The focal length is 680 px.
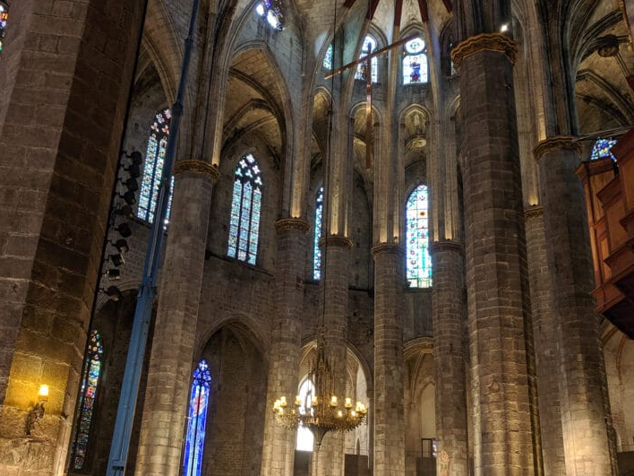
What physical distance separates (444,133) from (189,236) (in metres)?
9.95

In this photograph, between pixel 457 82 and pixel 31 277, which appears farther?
pixel 457 82

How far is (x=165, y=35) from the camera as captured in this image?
747 inches

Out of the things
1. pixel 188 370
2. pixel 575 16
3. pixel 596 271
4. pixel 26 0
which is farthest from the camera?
pixel 575 16

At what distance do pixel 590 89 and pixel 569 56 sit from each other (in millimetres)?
6671

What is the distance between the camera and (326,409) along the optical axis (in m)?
15.3

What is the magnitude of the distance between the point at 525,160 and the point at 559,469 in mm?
8575

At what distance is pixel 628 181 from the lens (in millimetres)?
7658

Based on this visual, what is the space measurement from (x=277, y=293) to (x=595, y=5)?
12.4 m

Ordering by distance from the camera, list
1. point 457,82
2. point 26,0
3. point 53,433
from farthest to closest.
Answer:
point 457,82
point 26,0
point 53,433

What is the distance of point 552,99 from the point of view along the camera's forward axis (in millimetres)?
17909

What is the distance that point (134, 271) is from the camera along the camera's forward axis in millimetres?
21738

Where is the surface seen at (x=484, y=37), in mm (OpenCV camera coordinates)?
(3372, -4029, 13873)

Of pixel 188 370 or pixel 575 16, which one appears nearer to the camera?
pixel 188 370

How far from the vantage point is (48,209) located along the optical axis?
646 centimetres

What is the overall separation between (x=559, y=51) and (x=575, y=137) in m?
3.04

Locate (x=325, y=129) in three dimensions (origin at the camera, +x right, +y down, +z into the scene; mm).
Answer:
(313, -4082, 25798)

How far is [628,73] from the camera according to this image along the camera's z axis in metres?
23.0

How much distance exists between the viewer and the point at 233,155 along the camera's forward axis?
26417 millimetres

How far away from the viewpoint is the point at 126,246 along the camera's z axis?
1072 centimetres

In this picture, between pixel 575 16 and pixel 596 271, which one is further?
pixel 575 16

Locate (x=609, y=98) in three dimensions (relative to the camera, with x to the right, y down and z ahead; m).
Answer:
(10.43, -4.98, 24.64)

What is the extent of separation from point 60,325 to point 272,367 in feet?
44.9
